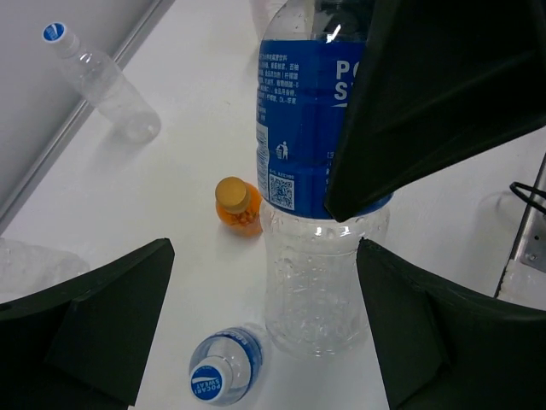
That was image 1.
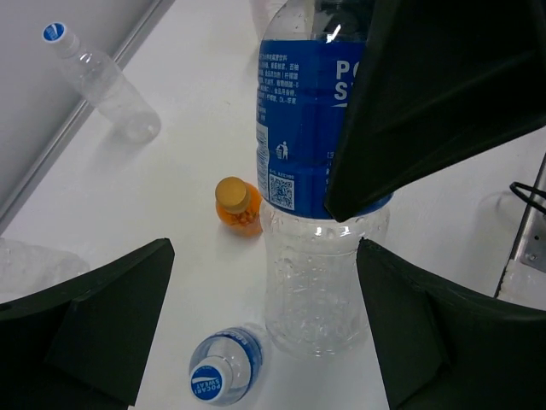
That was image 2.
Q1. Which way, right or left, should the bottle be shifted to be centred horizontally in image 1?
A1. Right.

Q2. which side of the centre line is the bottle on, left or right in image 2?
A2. Left.

